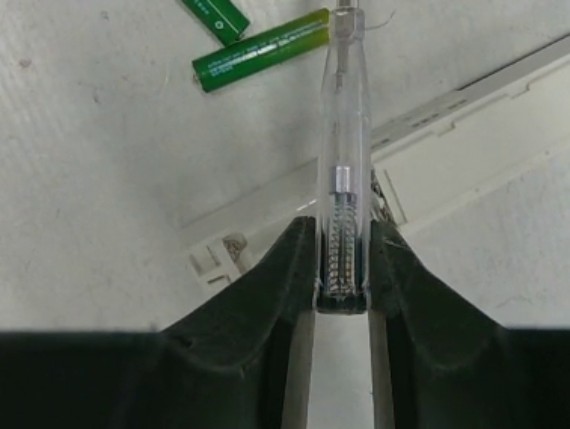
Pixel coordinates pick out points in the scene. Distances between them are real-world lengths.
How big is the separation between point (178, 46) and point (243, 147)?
3.5 centimetres

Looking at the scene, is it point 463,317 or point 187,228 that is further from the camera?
point 187,228

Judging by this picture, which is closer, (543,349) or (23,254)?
(543,349)

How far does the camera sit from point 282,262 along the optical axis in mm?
113

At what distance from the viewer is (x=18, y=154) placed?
0.570 feet

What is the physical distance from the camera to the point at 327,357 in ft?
0.69

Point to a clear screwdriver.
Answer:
(341, 103)

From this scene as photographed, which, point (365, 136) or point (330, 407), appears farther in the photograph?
point (330, 407)

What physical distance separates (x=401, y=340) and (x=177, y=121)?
0.12m

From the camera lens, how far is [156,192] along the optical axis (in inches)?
7.22

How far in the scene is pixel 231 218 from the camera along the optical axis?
175mm

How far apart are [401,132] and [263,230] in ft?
0.17

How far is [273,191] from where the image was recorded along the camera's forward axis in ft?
0.59

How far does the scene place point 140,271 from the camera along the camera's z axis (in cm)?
19.0

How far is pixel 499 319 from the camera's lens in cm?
22.0

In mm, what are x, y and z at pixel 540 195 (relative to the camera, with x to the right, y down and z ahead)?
(93, -7, 208)

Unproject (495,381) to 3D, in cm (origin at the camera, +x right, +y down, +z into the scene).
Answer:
(1.3, 1.0, 3.6)

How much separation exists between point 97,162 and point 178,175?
23 millimetres
